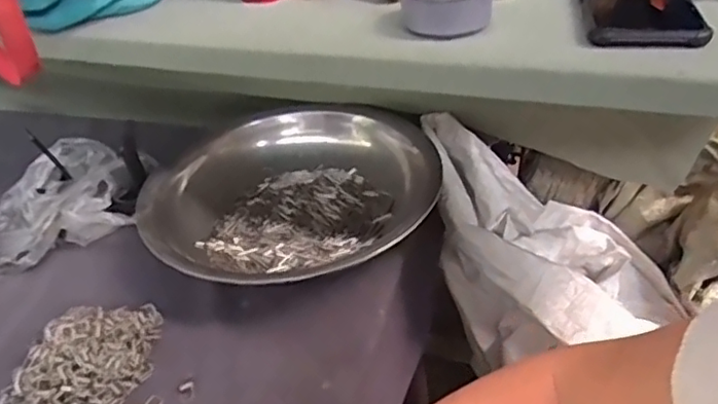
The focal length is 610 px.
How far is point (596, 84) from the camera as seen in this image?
0.389 m

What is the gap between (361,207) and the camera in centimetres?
58.1

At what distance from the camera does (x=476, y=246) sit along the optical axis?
579 mm

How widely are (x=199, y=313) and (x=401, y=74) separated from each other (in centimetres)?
24.7

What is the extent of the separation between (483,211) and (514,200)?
0.043 meters

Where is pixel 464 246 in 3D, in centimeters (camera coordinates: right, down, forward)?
(10.2, 4.3, 58.8)

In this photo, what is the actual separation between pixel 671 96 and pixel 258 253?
0.347 metres

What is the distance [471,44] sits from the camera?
426 mm

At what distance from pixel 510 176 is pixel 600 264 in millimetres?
168

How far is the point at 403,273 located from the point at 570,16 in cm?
25.3

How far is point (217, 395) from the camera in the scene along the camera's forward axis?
437 millimetres

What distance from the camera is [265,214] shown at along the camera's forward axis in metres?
0.584

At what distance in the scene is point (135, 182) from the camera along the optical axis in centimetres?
57.5

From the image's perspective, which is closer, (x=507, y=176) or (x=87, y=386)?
(x=87, y=386)

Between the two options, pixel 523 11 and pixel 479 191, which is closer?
pixel 523 11

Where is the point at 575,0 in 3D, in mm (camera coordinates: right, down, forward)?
(170, -158, 468)

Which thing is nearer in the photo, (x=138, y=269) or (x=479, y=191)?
(x=138, y=269)

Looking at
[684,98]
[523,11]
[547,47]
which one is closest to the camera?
[684,98]

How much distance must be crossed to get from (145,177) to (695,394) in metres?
0.489

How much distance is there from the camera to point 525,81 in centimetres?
40.4

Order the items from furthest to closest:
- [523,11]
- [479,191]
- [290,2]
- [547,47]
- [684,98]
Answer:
[479,191], [290,2], [523,11], [547,47], [684,98]

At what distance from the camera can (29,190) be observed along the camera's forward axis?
575 mm

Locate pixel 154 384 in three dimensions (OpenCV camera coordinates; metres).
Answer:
(-0.147, 0.132, 0.452)
